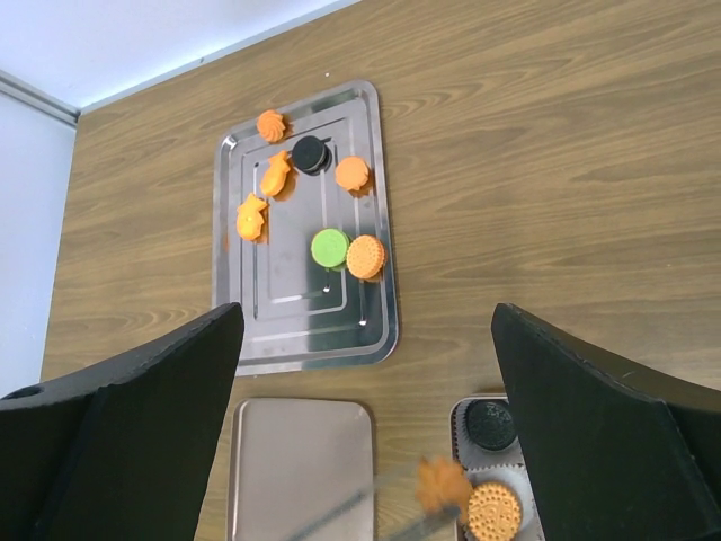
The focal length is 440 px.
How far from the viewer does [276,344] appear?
1.770 ft

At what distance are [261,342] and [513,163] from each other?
0.358 meters

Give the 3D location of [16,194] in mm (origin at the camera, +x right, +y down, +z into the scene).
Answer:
(-630, -141, 784)

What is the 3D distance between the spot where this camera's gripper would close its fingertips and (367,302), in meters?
0.346

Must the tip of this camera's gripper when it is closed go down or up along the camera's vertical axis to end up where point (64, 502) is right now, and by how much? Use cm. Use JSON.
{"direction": "down", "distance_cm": 1.8}

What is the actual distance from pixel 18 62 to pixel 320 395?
2.540 feet

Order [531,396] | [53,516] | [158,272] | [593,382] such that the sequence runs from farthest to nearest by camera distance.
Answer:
[158,272], [531,396], [593,382], [53,516]

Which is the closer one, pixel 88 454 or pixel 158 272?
pixel 88 454

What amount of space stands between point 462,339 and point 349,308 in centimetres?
13.4

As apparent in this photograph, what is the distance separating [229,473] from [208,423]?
479 millimetres

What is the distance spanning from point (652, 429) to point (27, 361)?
96.0cm

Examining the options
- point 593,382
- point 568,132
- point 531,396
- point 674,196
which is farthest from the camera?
point 568,132

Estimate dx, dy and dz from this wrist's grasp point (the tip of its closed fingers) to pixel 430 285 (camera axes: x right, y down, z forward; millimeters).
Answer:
(70, -3, 319)

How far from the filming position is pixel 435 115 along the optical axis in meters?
0.506

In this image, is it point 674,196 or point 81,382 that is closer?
point 81,382

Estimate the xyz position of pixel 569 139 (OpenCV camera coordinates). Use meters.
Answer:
(0.203, -0.133, 0.435)

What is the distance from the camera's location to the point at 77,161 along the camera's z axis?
32.40 inches

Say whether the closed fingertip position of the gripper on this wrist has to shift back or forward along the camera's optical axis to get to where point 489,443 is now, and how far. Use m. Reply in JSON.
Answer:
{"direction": "forward", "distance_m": 0.249}

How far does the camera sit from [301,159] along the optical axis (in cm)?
56.0

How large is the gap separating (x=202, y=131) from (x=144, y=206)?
0.155m

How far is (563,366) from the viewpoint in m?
0.099

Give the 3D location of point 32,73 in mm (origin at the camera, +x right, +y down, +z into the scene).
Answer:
(-589, -351, 769)

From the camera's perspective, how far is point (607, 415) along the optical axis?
81mm

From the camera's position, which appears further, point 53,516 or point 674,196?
point 674,196

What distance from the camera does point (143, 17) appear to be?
2.119ft

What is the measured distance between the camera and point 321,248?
519 mm

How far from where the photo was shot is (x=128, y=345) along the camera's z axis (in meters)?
0.658
